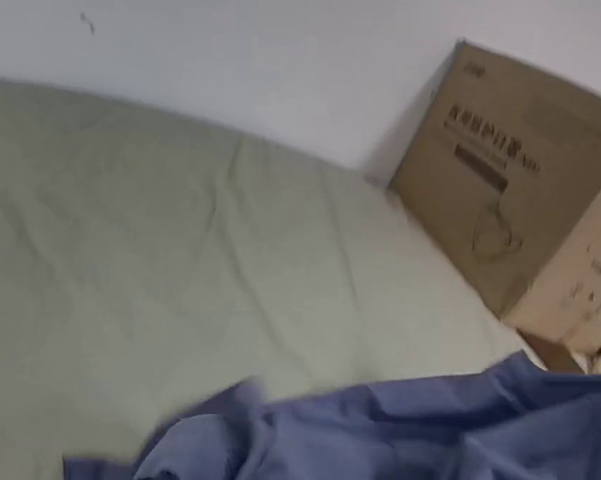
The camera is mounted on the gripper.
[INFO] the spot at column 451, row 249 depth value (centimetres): 95.8
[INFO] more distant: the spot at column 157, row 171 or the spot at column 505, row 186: spot at column 505, row 186
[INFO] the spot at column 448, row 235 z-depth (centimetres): 97.7
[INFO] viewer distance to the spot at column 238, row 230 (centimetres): 56.0
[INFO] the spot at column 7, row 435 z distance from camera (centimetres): 19.5
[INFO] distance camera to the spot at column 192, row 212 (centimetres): 54.6
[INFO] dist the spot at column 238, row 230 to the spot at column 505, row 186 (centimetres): 62.9
